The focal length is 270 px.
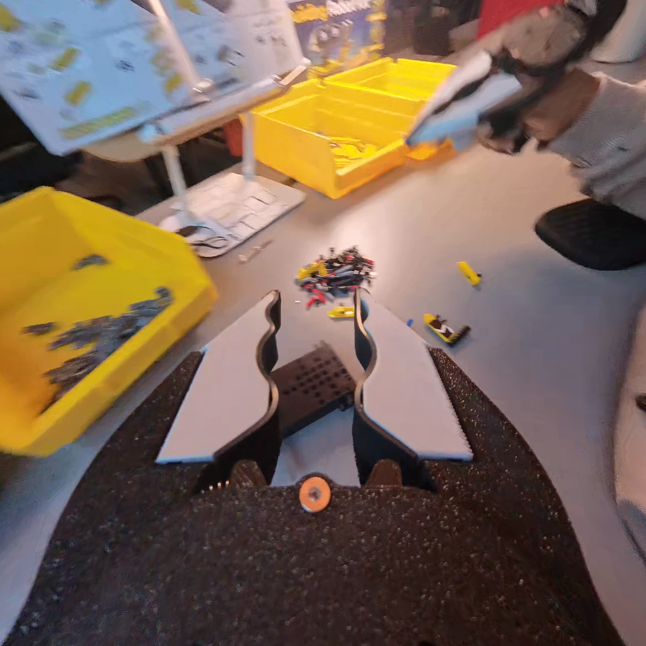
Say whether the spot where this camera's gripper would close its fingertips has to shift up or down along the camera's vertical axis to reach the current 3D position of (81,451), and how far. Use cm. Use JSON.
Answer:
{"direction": "down", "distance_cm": 13.5}

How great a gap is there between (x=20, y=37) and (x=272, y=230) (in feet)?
0.965

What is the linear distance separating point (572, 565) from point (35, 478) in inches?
14.65

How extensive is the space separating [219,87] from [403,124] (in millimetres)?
338

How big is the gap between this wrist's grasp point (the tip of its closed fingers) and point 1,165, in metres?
2.182

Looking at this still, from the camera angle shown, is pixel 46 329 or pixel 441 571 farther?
pixel 46 329

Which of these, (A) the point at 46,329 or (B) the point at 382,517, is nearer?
(B) the point at 382,517

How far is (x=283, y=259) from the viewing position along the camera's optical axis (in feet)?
1.317

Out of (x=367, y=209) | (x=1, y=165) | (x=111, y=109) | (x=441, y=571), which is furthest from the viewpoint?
(x=1, y=165)

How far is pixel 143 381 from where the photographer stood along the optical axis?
29.5cm

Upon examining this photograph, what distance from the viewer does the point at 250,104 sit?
369 mm

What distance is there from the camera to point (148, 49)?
279 mm

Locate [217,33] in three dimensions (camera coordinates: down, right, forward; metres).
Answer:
(-0.344, -0.125, 0.322)

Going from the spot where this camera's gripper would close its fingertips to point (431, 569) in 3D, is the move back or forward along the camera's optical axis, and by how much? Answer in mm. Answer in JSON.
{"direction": "back", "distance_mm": 110}

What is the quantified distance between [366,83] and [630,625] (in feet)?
3.036

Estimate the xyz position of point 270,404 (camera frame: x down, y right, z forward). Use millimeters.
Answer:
(23, -14, 75)

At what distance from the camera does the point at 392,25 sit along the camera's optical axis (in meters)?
0.725

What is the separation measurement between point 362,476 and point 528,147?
69.4 cm

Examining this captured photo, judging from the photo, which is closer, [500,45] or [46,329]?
[500,45]

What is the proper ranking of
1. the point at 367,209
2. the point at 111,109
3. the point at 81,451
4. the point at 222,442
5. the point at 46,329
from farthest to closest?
the point at 367,209 → the point at 46,329 → the point at 111,109 → the point at 81,451 → the point at 222,442

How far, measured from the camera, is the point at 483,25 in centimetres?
79.7

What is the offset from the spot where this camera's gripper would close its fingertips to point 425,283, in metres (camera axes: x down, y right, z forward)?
(-0.037, 0.133, 0.199)

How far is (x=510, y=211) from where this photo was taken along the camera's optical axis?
428mm

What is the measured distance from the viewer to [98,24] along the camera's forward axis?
10.09 inches

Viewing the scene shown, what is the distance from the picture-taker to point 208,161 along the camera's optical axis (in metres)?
2.243

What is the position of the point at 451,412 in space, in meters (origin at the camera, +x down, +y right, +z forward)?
(0.024, 0.035, 0.073)
